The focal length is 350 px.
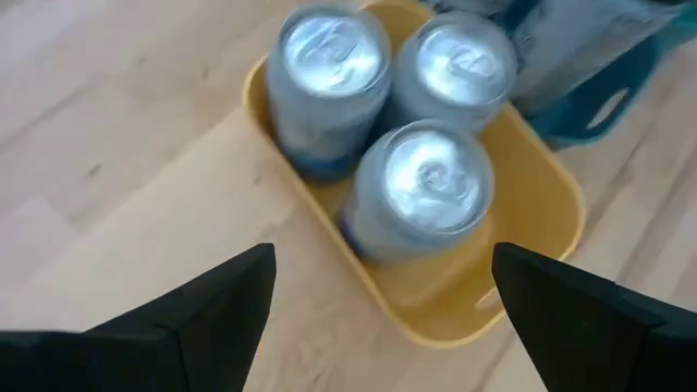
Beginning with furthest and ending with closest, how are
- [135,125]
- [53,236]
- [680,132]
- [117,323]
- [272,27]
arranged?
[680,132] → [272,27] → [135,125] → [53,236] → [117,323]

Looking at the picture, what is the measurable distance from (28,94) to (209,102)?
129 millimetres

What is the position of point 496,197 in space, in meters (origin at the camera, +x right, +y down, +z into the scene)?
(0.113, -0.001, 0.275)

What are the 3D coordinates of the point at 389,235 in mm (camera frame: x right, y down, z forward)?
(18, 17, 164)

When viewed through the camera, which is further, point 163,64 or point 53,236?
point 163,64

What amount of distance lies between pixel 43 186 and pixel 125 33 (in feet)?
0.445

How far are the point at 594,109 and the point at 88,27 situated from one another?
0.417 metres

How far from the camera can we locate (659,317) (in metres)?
0.061

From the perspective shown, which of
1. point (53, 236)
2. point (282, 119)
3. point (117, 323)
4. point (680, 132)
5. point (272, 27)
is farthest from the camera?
point (680, 132)

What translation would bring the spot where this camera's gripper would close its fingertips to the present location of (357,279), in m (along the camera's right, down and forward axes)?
(-0.005, 0.041, 0.156)

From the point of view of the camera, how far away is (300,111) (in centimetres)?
17.3

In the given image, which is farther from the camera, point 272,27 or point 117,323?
point 272,27

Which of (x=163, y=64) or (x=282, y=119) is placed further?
(x=163, y=64)

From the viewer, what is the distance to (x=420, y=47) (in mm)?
178

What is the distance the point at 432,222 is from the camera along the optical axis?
15.6 cm

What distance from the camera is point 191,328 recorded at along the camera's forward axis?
6.2 cm

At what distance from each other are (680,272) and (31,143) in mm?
536

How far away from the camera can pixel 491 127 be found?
24.3 centimetres

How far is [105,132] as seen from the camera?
0.262 meters

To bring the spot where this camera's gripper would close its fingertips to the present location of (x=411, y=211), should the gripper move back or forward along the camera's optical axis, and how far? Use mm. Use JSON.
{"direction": "forward", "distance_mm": 45}

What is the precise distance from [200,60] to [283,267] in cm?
18.2

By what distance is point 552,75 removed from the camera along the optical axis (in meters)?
0.228

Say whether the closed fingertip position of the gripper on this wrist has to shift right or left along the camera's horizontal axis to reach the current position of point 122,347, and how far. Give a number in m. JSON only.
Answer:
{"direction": "left", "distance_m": 0.041}

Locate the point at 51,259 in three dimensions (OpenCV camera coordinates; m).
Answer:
(-0.204, 0.041, 0.237)

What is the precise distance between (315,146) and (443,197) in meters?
0.081

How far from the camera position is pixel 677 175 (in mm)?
334

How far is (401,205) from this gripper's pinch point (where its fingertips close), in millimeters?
50
